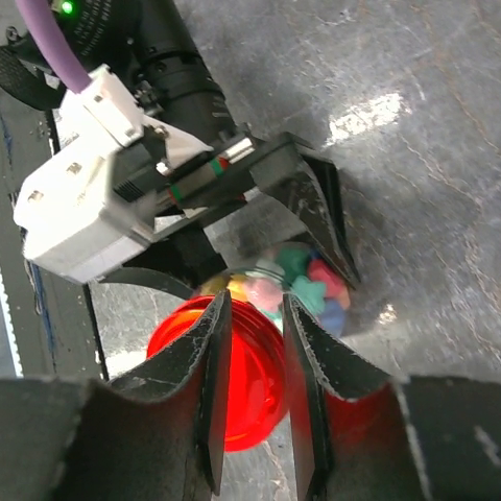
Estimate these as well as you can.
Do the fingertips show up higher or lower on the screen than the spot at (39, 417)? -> higher
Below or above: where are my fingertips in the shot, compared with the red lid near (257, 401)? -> above
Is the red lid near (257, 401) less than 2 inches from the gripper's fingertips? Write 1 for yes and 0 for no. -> 1
